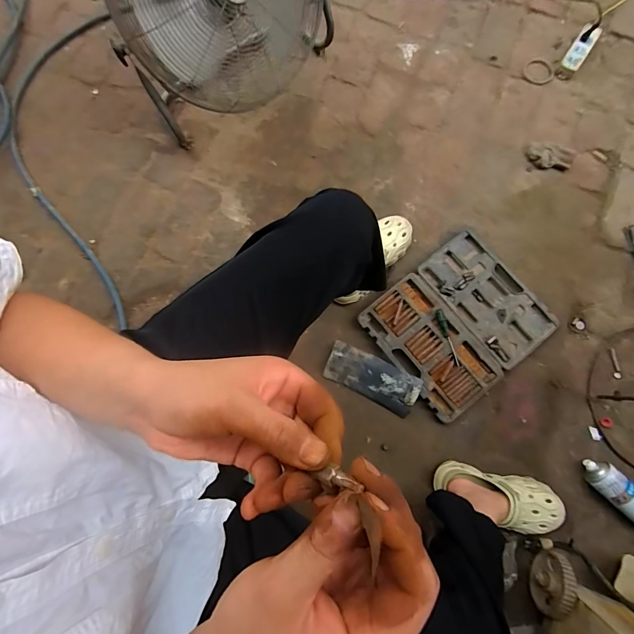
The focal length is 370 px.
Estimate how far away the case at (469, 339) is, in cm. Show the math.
Opposite edges: (393, 364), (506, 266)
Real size ≈ 37.7 cm
Size in the image = √((506 − 393)² + (364 − 266)²) = 150 px
Depth = focal length × real size / size in the image = 370 × 37.7 / 150 = 93.0 cm
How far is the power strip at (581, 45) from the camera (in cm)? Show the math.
Opposite edges: (593, 25), (564, 69)
Real size ≈ 15.2 cm
Size in the image = √((593 − 564)² + (69 − 25)²) = 53 px
Depth = focal length × real size / size in the image = 370 × 15.2 / 53 = 106.1 cm
